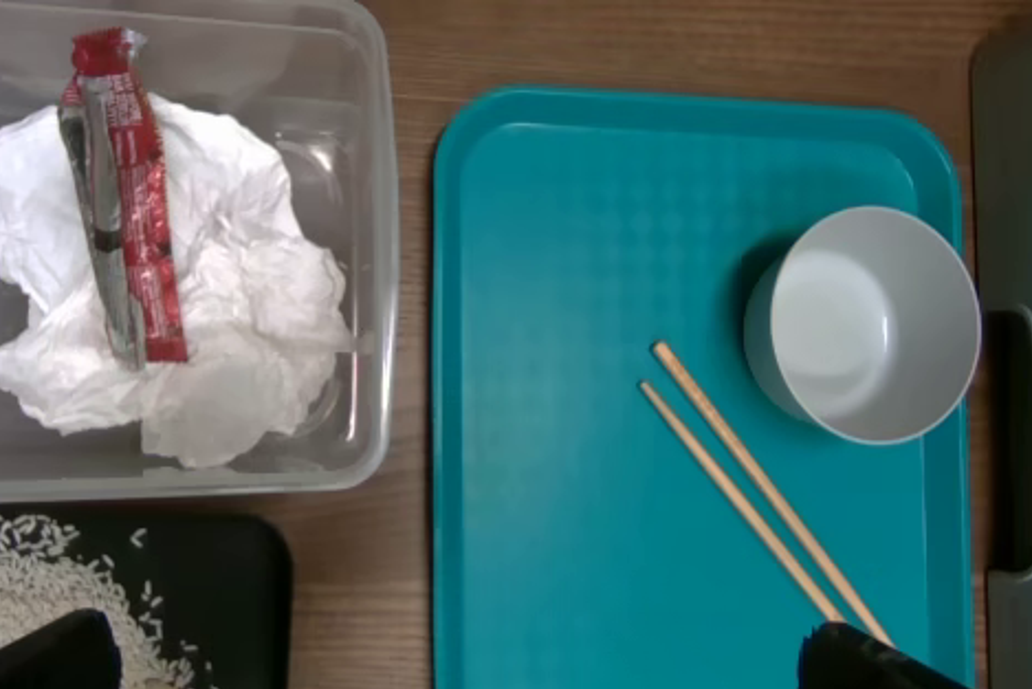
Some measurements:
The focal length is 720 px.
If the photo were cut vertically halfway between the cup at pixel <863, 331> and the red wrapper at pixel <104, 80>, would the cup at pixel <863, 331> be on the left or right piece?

Right

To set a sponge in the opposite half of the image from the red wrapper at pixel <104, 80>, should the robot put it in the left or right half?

Right

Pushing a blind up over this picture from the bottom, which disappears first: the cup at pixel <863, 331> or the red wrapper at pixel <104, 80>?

The cup

